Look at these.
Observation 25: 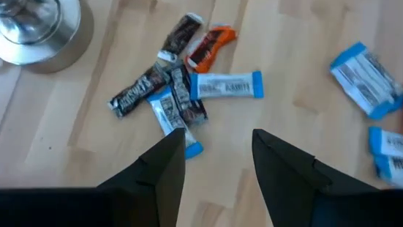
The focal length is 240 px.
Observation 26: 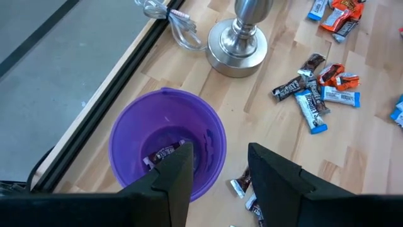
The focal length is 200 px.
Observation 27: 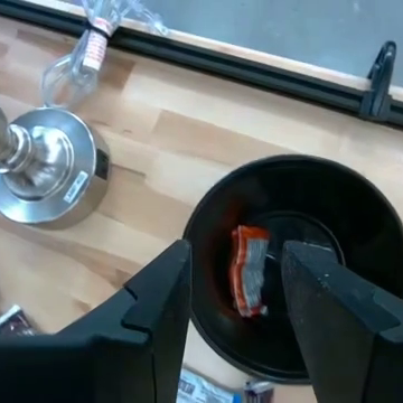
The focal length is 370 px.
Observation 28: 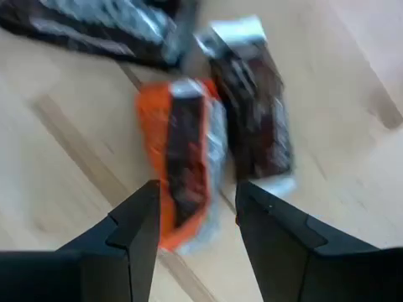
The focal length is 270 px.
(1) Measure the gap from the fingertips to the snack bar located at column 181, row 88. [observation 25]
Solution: about 19.2 cm
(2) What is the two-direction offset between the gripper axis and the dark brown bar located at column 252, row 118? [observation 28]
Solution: right by 1.9 cm, then up by 2.9 cm
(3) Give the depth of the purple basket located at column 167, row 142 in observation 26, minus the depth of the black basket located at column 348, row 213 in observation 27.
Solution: 7.6 cm
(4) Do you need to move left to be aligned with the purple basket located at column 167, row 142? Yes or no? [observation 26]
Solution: yes
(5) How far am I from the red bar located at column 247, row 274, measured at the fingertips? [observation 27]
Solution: about 22.9 cm
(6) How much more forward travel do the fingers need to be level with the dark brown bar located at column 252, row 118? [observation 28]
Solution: about 1.3 cm
